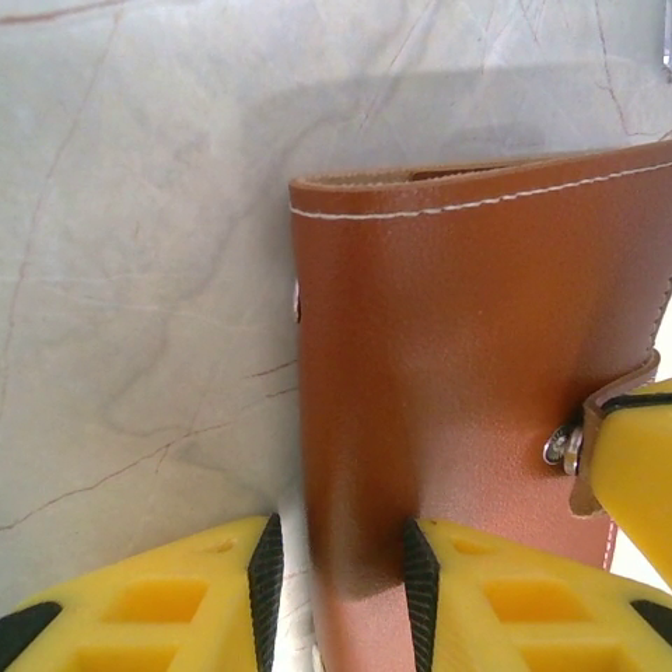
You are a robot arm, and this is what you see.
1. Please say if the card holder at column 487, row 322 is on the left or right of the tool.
Right.
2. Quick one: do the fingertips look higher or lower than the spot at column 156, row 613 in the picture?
Higher.
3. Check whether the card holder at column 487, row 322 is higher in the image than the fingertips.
Yes.
